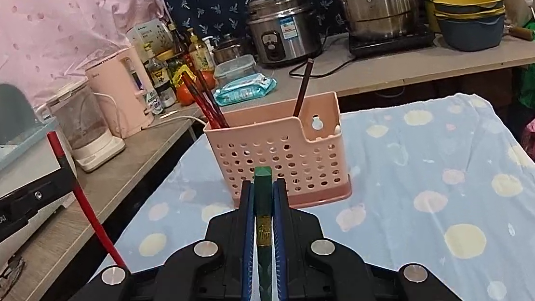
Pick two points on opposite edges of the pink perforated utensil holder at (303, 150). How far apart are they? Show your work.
Real size ≈ 17.9 cm
Opposite edges: (220, 167), (343, 145)
Size in pixels = sqrt((343 - 220)^2 + (167 - 145)^2) = 125 px
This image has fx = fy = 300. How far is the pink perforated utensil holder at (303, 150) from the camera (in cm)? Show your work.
Depth = focal length * real size / size in pixels = 300 * 17.9 / 125 = 43.0 cm
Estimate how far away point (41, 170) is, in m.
0.473
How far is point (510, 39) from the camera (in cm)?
67.2
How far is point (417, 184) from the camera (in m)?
0.385
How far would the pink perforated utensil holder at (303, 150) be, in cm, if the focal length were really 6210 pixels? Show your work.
Depth = focal length * real size / size in pixels = 6210 * 17.9 / 125 = 889.3 cm
